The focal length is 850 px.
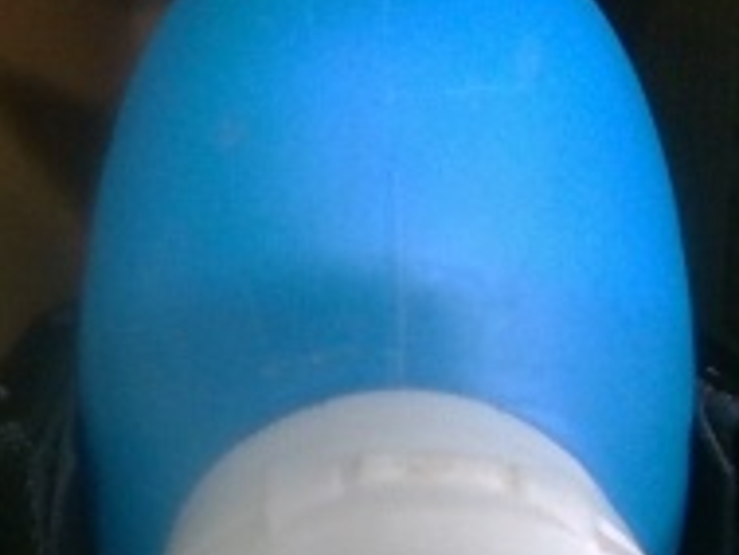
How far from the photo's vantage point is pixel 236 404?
7.1 cm

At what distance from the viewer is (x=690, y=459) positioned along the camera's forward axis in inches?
3.28

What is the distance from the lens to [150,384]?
0.07 metres

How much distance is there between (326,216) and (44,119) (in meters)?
0.09

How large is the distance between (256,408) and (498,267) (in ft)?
0.08

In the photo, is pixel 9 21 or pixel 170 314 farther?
pixel 9 21

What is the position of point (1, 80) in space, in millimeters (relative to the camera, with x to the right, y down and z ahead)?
(-54, -29, 121)

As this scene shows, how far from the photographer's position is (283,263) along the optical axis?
7.1 cm

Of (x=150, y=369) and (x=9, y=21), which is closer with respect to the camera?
(x=150, y=369)

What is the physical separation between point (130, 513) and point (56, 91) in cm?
9.7

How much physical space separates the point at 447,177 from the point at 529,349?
1.6 cm

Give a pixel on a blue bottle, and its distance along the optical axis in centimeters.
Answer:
(385, 201), 7.1 centimeters

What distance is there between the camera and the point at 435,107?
0.07 meters

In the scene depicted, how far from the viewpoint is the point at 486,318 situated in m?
0.07

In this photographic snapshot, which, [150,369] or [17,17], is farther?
[17,17]

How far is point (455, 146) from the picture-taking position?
0.242ft

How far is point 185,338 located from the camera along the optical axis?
0.07 meters

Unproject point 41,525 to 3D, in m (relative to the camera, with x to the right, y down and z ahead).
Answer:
(-0.028, 0.021, 0.069)
